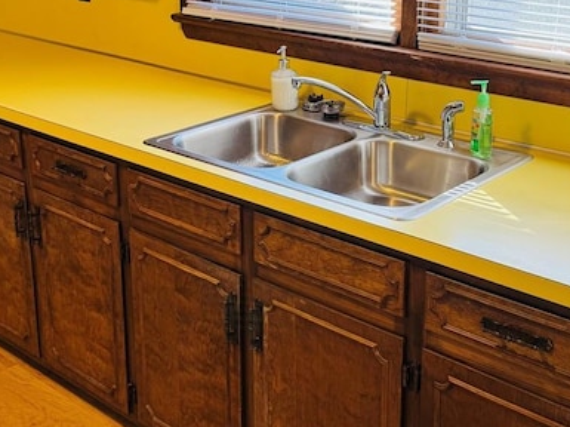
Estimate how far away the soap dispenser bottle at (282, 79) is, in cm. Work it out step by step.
Opposite edges: (281, 46), (285, 112)
True size ≈ 18.7 cm
Apparent size = √((285 - 281)² + (112 - 46)²) = 66 px
Focal length ≈ 890 px
Depth = focal length × true size / apparent size = 890 × 18.7 / 66 = 252.2 cm
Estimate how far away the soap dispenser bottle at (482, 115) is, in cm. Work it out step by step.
Opposite edges: (484, 80), (480, 159)
True size ≈ 18.9 cm
Apparent size = √((484 - 480)² + (159 - 80)²) = 79 px
Depth = focal length × true size / apparent size = 890 × 18.9 / 79 = 212.9 cm
